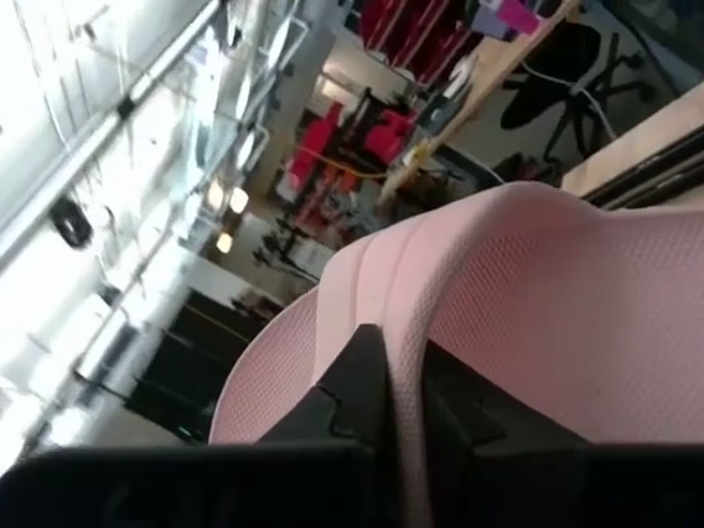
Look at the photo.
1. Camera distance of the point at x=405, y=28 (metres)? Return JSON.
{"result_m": 4.057}
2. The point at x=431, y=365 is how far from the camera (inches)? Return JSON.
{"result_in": 3.2}
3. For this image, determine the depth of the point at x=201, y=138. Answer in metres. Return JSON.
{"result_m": 4.794}
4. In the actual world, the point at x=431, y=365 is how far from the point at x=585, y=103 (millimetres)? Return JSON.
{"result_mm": 2515}
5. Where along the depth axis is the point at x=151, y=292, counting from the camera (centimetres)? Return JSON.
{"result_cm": 459.0}
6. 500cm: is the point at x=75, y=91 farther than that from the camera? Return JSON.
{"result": false}
